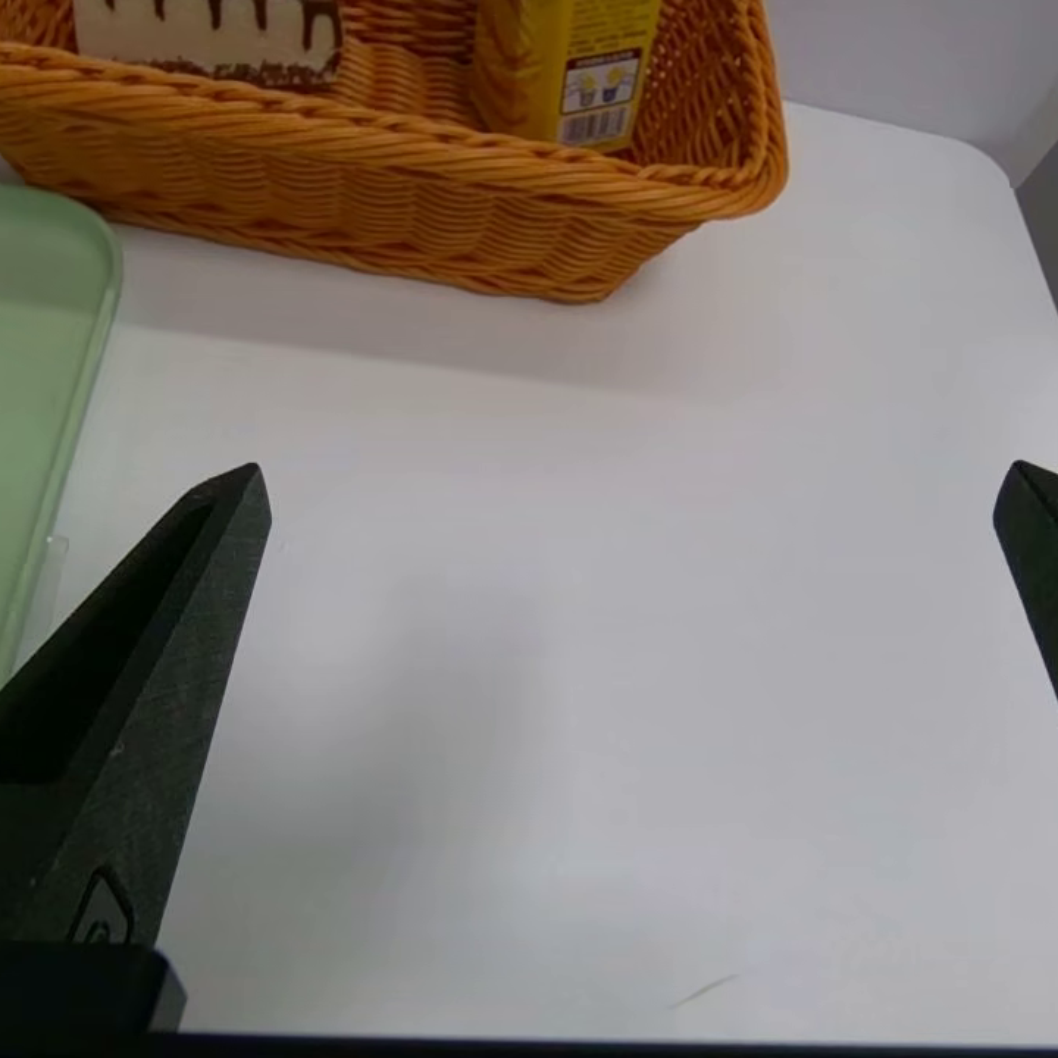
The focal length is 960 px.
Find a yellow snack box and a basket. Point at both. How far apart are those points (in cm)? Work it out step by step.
Yellow snack box: pixel (562, 49), depth ≈ 34.6 cm
Basket: pixel (359, 178), depth ≈ 30.3 cm
Gap in the image plane ≈ 9.1 cm
Depth gap = 34.6 - 30.3 = 4.3 cm
Straight-line distance = √(gap in the image plane² + depth gap²) = √(9.1² + 4.3²) = 10.1 cm
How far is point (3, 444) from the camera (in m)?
0.29
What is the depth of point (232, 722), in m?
0.27
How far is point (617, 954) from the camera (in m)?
0.26
